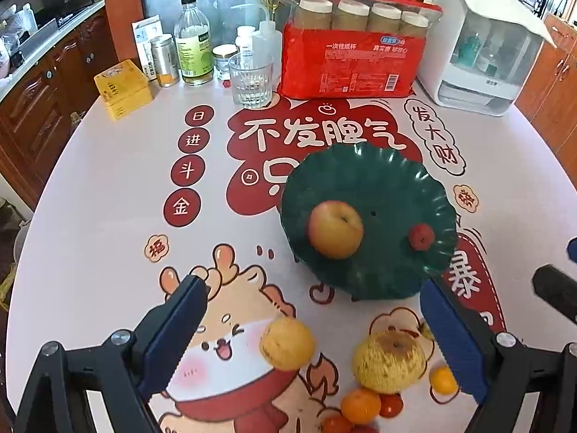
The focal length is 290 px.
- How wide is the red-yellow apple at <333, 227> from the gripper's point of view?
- about 6.1 centimeters
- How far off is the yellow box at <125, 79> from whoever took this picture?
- about 46.8 centimeters
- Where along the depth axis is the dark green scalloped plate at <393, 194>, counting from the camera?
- about 39.6 centimeters
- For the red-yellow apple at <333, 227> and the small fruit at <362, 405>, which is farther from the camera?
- the red-yellow apple
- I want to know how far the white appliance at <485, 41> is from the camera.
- about 43.8 centimeters
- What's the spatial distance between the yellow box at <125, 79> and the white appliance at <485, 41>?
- about 75.8 centimeters
